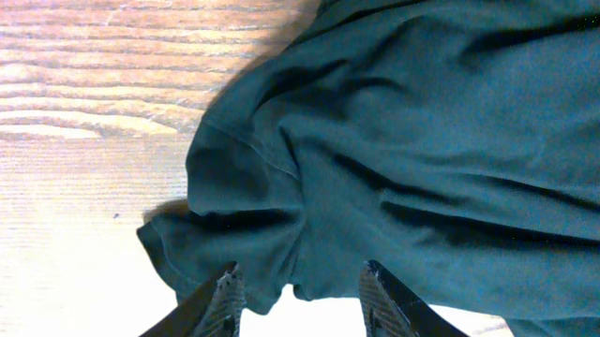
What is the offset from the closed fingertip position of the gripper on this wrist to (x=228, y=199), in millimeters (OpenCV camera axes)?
(-48, -13, 105)

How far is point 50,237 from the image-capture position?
25.1 centimetres

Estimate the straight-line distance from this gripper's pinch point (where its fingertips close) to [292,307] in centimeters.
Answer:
19.3

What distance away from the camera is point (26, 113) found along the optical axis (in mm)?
226

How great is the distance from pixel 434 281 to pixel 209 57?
9.40 inches

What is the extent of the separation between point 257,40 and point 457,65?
0.134 metres

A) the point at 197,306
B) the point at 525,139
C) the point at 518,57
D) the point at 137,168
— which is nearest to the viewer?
the point at 197,306

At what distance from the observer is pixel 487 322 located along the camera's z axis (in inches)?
10.60

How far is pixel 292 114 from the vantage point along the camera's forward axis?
189 millimetres

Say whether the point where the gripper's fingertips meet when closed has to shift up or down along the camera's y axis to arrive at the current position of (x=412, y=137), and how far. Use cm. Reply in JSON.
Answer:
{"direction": "up", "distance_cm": 5.4}

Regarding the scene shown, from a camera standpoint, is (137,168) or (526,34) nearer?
(526,34)

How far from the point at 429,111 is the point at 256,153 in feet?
0.379

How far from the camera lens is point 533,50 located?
190mm

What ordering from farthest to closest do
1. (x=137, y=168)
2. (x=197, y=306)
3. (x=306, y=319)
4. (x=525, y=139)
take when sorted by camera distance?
(x=306, y=319), (x=137, y=168), (x=525, y=139), (x=197, y=306)

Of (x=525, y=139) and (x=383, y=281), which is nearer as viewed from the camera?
(x=383, y=281)

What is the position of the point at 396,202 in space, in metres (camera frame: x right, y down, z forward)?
(0.069, 0.025, 0.224)

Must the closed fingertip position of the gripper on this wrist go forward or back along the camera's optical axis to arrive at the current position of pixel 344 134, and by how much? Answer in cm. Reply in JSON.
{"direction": "forward", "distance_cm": 10.2}

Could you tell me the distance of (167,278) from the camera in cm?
21.9

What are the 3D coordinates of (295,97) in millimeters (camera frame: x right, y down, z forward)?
(-4, -45, 193)

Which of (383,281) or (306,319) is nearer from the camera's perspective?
(383,281)

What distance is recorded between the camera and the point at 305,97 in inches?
7.60

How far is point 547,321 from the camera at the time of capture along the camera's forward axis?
24.8cm

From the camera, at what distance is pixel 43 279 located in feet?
0.857

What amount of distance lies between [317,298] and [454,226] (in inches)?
4.78

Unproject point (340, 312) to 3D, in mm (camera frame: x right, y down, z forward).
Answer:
(34, 127, 267)

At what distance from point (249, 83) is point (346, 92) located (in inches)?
2.50

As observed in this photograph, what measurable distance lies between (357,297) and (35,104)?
29.1 centimetres
